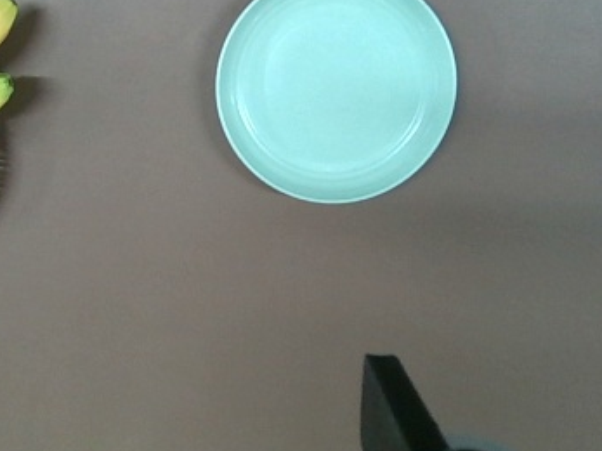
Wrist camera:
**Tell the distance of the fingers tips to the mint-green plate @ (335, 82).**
17.5 in

